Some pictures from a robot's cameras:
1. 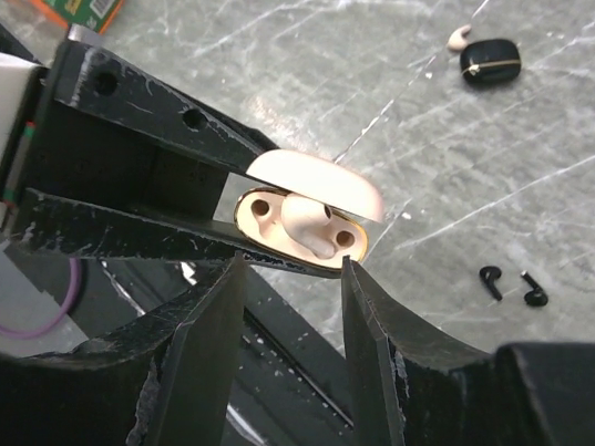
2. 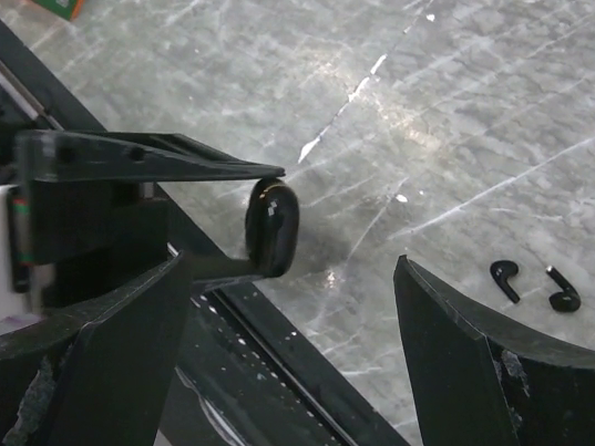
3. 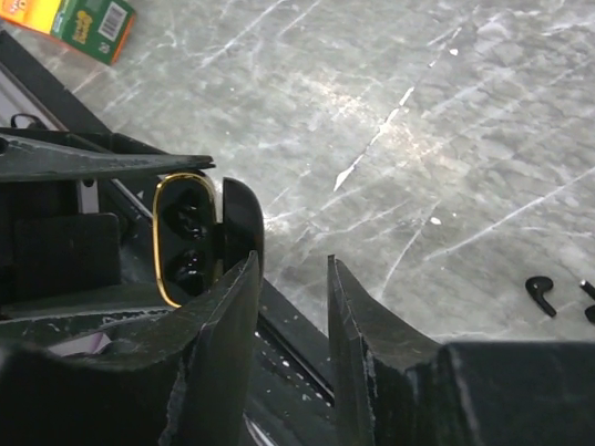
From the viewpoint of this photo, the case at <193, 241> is 16.7 centimeters away.
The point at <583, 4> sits 32.4 centimeters from the camera.
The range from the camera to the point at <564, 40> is 32.7 centimeters.
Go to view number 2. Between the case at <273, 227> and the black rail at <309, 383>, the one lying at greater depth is the black rail.
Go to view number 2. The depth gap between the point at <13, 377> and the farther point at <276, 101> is 30.9 centimeters.
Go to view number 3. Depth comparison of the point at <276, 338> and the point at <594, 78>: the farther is the point at <276, 338>.
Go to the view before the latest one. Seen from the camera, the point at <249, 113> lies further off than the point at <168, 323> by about 25.2 centimeters.
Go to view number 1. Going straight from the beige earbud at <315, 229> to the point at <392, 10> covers 36.7 centimeters.
